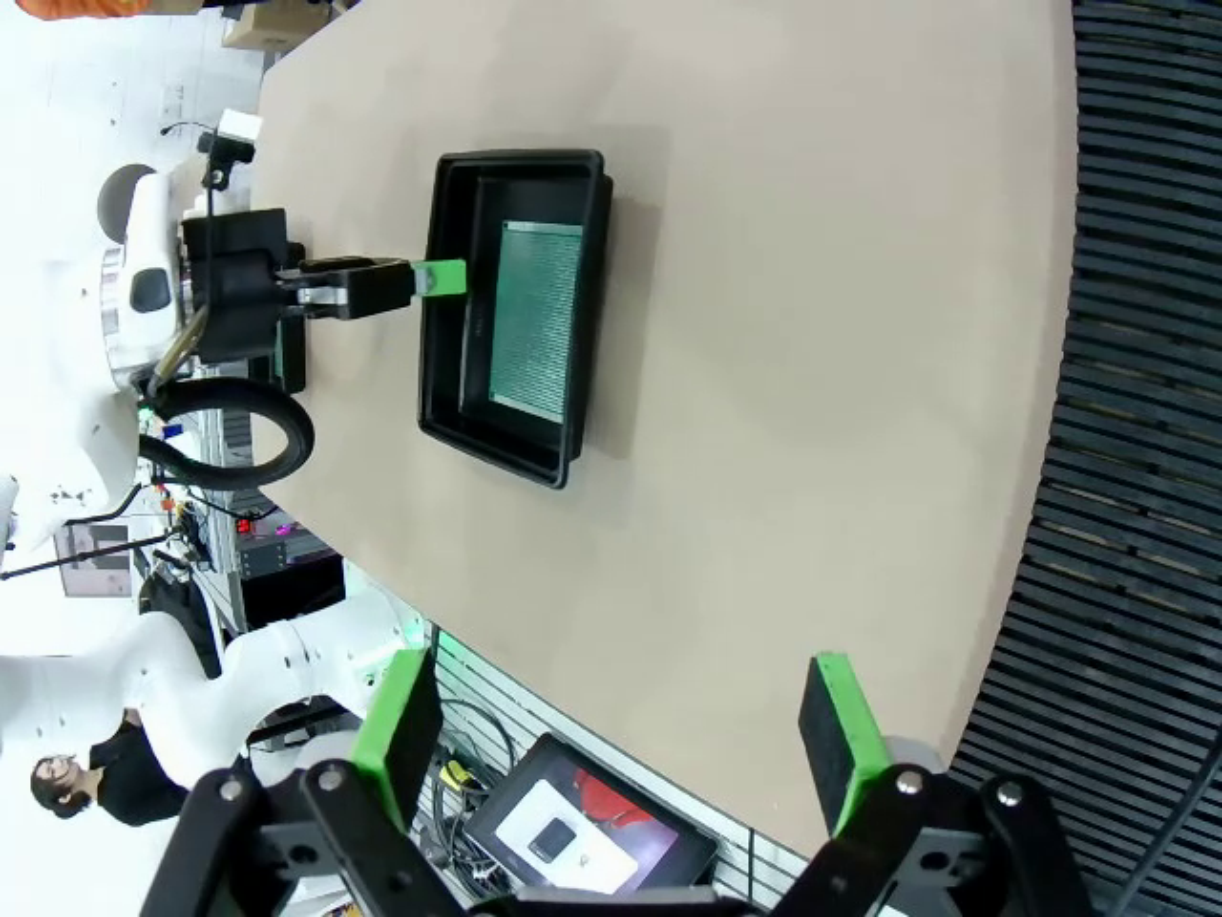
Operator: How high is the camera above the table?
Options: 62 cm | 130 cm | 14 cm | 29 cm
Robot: 29 cm
